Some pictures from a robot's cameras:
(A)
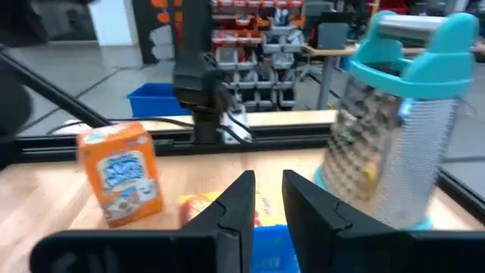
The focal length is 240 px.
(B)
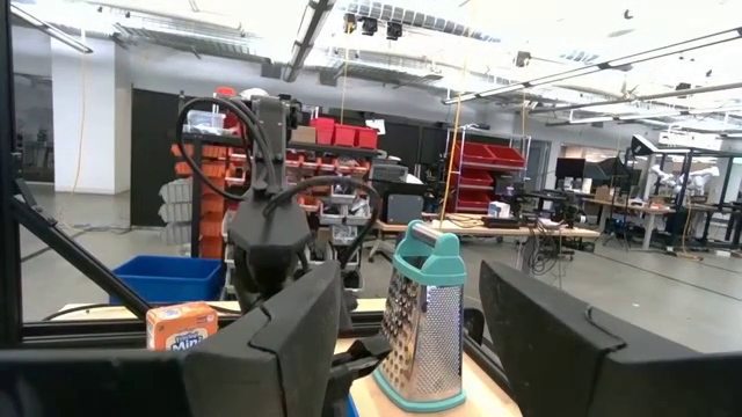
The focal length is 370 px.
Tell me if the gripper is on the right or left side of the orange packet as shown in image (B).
right
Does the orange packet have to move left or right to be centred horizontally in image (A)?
right
